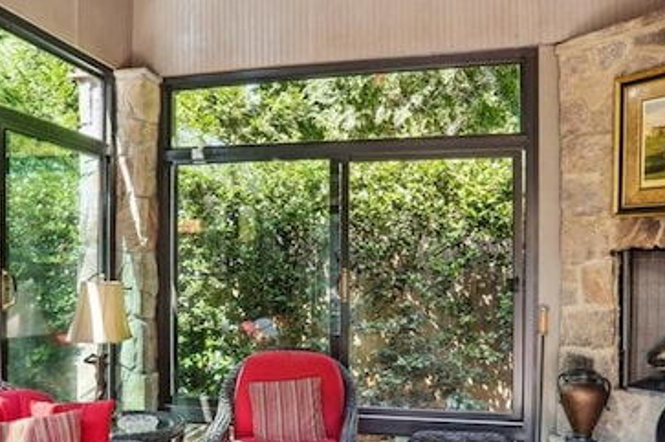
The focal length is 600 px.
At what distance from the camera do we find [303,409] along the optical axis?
10.6ft

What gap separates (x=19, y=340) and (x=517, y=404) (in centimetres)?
297

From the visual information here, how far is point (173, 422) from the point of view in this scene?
3221mm

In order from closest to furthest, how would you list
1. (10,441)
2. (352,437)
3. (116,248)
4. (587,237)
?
1. (10,441)
2. (352,437)
3. (587,237)
4. (116,248)

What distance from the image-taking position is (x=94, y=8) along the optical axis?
3.97 meters

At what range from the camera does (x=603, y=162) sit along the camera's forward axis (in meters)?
3.50

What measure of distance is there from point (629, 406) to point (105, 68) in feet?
12.8

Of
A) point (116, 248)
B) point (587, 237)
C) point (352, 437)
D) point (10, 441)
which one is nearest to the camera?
point (10, 441)

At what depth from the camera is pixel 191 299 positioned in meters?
4.23

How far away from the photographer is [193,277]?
4233mm

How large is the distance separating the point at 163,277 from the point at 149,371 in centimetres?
67

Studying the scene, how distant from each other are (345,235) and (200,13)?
1859mm

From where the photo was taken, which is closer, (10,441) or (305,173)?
(10,441)

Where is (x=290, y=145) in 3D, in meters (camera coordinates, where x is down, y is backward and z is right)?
(-0.50, -4.10, -0.29)

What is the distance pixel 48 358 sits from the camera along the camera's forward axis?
3.44 meters

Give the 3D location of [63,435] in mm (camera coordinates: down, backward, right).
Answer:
(896, -2383, -1126)

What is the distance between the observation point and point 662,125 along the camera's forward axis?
327 cm

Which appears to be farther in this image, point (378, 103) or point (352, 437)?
point (378, 103)

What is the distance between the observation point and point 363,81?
4.06 m

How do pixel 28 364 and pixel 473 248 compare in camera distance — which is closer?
pixel 28 364

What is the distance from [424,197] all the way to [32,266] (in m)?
2.42

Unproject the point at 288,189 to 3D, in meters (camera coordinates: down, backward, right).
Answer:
(-0.20, -4.11, -0.31)

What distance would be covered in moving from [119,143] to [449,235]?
2.35 metres
